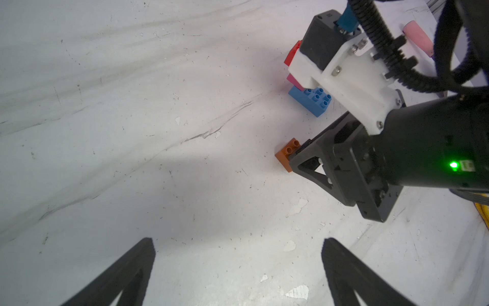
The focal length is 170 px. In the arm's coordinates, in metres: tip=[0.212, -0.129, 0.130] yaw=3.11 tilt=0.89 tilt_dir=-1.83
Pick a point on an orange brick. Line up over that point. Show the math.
Orange brick: at (282, 155)
Where the gripper would land: (215, 236)
Error right in the image ≈ 0.087 m
Error up in the image ≈ 0.094 m
Image right, in the arm's axes = (cos(yaw), sin(yaw)) = (cos(3.11), sin(3.11)) = (-1.000, 0.032)
Image up, in the arm's axes = (-sin(yaw), cos(yaw)) = (-0.032, -1.000)
Move = error right · image right + error up · image up = 0.087 · (-1.000, 0.032) + 0.094 · (-0.032, -1.000) = (-0.090, -0.091) m
New position = tip + move = (0.212, -0.129) + (-0.090, -0.091) = (0.122, -0.220) m
Distance to move = √((-0.090)² + (-0.091)²) = 0.128 m
Lined up before moving (within 0.02 m)? 0.128 ≥ 0.02, so no
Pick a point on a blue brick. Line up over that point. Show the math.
Blue brick: at (314, 99)
Where the gripper would land: (215, 236)
Error right in the image ≈ 0.143 m
Error up in the image ≈ 0.182 m
Image right, in the arm's axes = (cos(yaw), sin(yaw)) = (cos(3.11), sin(3.11)) = (-1.000, 0.032)
Image up, in the arm's axes = (-sin(yaw), cos(yaw)) = (-0.032, -1.000)
Move = error right · image right + error up · image up = 0.143 · (-1.000, 0.032) + 0.182 · (-0.032, -1.000) = (-0.149, -0.177) m
New position = tip + move = (0.212, -0.129) + (-0.149, -0.177) = (0.063, -0.306) m
Distance to move = √((-0.149)² + (-0.177)²) = 0.231 m
Lined up before moving (within 0.02 m)? 0.231 ≥ 0.02, so no
